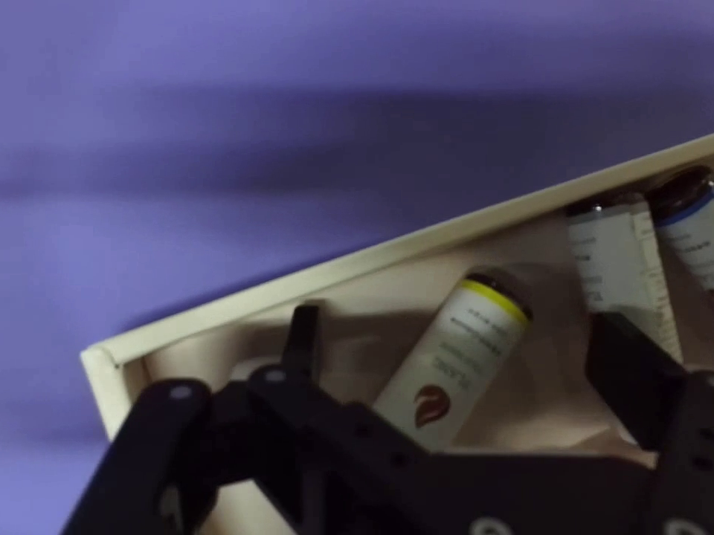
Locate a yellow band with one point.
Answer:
[496, 299]

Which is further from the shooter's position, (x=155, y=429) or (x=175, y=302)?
(x=175, y=302)

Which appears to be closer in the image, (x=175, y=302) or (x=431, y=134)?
(x=175, y=302)

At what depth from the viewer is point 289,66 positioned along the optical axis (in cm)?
17.3

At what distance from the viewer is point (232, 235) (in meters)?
0.165

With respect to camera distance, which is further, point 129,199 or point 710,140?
point 710,140

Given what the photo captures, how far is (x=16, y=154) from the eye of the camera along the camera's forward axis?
0.154m

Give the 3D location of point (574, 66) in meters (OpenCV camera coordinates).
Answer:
(0.078, -0.072, 0.196)

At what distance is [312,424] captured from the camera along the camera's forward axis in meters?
0.094

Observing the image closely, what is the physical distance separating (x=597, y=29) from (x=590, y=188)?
0.069 m

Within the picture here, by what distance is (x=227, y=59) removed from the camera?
16.9cm

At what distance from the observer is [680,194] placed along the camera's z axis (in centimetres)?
18.4

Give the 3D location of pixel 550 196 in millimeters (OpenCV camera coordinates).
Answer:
(60, -22, 170)

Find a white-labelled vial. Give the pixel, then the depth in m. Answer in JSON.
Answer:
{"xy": [615, 257], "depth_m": 0.173}

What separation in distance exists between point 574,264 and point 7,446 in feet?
0.593

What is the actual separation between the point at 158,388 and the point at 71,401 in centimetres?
6.0

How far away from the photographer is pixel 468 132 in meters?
0.184

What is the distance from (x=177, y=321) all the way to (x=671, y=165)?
0.161 m

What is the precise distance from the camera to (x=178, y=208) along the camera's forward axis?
0.532 feet
